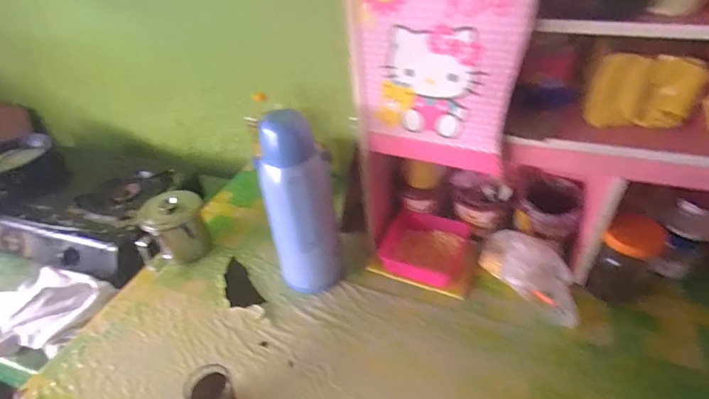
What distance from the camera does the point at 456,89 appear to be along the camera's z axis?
622mm

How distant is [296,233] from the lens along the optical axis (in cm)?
81.1

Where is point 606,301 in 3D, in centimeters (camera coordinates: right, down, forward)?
(48.9, 19.8, 80.5)

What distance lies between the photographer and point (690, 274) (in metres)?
0.836

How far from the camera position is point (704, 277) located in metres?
0.823

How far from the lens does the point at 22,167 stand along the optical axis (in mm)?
1208

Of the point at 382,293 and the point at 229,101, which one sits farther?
the point at 229,101

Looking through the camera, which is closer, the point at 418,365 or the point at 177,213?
the point at 418,365

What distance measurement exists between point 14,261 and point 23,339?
1.379 feet

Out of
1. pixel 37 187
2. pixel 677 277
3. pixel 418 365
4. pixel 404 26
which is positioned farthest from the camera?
pixel 37 187

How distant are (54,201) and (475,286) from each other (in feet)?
3.873

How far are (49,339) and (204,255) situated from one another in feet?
1.161

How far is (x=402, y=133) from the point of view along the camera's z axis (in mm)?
716

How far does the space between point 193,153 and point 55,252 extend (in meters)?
0.521

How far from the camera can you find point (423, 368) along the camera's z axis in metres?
0.740

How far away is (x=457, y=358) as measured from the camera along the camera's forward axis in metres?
0.742

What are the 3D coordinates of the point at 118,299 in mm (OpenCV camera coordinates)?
(-520, 221, 913)

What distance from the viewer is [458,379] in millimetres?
715

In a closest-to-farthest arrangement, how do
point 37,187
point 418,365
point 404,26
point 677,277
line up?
point 404,26 < point 418,365 < point 677,277 < point 37,187

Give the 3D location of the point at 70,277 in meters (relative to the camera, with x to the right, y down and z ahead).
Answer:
(-0.722, 0.198, 1.053)

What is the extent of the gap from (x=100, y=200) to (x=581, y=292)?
4.113 ft

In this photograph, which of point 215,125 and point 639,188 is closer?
point 639,188

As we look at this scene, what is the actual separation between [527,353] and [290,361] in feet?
1.402
